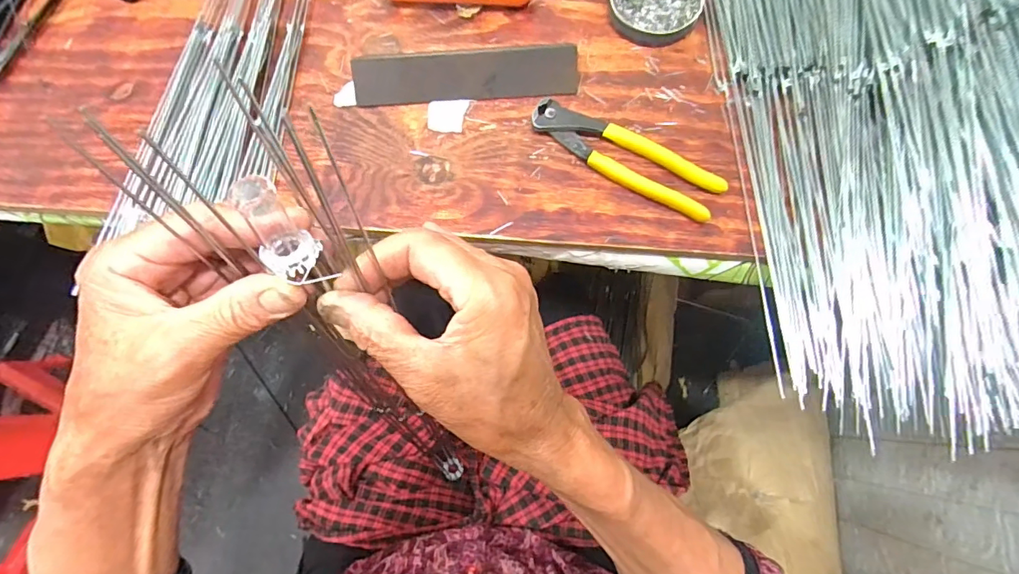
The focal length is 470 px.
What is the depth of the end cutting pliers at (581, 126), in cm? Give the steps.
Opposite edges: (539, 102), (720, 193)
Physical size across the view: about 16.9 cm
Size in the image = sqrt((720 - 539)^2 + (193 - 102)^2) = 203 px
Depth = focal length * physical size / size in the image = 470 * 16.9 / 203 = 39.1 cm
